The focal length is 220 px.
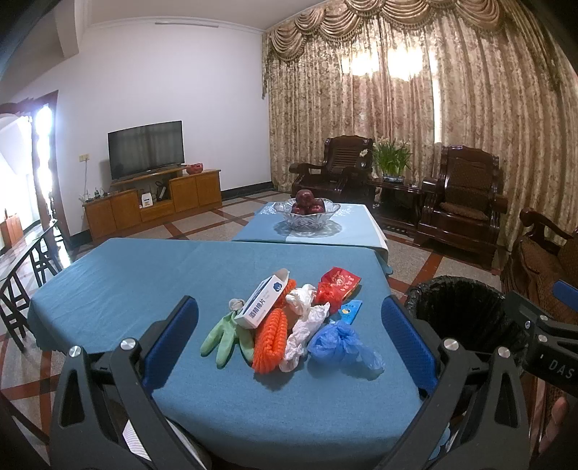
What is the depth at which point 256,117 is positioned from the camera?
12.146 ft

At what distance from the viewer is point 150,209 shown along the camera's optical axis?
2.541 m

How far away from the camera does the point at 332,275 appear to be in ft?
1.685

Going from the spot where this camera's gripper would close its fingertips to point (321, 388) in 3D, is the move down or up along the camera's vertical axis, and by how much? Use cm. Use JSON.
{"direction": "down", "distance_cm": 19.6}

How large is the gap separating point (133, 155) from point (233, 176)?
1.809 m

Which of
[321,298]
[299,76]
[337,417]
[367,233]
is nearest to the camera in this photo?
[337,417]

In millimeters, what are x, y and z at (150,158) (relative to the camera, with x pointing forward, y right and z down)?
(2474, -1919, -1082)

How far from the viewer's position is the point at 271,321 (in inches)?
13.14

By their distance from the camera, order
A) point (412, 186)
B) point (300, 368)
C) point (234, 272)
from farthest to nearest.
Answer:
point (412, 186)
point (234, 272)
point (300, 368)

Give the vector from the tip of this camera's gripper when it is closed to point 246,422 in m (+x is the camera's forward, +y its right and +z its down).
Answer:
(0.095, -0.061, 0.223)

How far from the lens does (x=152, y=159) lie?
2.501m

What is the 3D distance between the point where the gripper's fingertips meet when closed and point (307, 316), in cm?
26.8

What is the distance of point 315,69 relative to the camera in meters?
2.803

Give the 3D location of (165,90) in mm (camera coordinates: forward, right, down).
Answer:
(2368, -1858, -2170)

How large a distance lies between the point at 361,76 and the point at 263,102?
2073mm

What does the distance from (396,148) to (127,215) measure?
3.284 meters

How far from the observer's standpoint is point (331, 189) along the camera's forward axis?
2358 millimetres

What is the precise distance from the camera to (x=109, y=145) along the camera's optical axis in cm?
197.3

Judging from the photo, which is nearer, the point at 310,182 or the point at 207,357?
the point at 207,357

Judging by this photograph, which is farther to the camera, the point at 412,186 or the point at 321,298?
the point at 412,186

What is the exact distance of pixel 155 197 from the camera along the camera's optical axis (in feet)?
9.066

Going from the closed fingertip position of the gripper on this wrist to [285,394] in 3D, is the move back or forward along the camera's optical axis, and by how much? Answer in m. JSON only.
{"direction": "forward", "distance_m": 0.142}

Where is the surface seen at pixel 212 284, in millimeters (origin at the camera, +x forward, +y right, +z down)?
(555, -207, 125)

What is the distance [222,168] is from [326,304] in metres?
3.582

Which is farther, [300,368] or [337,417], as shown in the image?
[300,368]

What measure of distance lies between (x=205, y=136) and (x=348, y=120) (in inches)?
86.63

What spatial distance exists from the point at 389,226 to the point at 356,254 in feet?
5.951
